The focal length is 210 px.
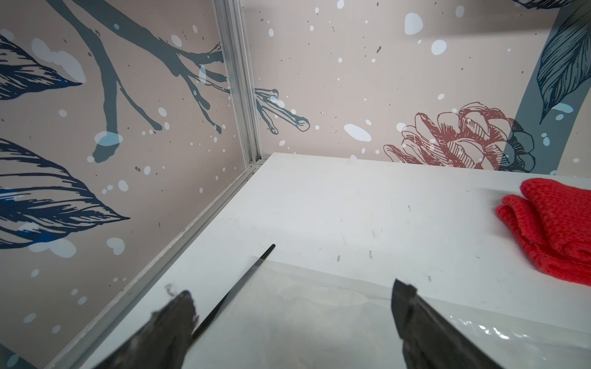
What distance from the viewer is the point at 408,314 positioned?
0.09m

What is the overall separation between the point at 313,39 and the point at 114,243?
47.1 cm

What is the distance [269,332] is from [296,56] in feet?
1.51

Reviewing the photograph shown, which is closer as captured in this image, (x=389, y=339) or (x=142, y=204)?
(x=389, y=339)

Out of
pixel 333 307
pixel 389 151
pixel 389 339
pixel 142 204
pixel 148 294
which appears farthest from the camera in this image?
pixel 389 151

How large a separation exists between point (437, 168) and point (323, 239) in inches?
11.56

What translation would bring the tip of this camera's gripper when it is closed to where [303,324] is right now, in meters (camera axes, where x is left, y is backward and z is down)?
(-0.009, -0.103, 0.079)

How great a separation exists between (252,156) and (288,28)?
0.28 m

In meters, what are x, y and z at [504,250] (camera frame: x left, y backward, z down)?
(-0.253, -0.250, 0.079)

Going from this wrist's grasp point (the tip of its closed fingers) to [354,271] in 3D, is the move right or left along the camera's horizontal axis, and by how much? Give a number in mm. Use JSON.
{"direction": "right", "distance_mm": 69}

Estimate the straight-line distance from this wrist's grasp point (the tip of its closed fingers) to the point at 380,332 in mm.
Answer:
145

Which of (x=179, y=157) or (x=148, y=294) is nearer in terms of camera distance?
(x=148, y=294)

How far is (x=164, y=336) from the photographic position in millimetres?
73

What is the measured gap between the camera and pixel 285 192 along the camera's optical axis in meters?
0.38

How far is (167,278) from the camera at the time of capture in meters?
0.25

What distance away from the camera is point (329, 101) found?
0.47 m

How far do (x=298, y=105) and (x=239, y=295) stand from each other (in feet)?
1.30

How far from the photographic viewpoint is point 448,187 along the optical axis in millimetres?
360

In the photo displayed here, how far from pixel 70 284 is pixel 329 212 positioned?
334 millimetres

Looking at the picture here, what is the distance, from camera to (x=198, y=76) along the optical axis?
38.7 centimetres

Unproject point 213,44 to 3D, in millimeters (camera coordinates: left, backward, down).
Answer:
(162, -413, -255)

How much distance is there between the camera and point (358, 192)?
36.7 cm

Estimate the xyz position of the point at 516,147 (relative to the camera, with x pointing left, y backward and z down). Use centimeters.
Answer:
(-43.0, -40.1, -5.9)

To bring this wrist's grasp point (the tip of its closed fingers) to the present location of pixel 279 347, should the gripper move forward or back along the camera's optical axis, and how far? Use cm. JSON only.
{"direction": "forward", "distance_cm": 8.9}

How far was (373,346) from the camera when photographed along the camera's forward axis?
180mm

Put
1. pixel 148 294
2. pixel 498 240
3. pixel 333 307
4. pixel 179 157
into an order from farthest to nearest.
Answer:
1. pixel 179 157
2. pixel 498 240
3. pixel 148 294
4. pixel 333 307

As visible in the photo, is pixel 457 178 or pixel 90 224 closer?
pixel 90 224
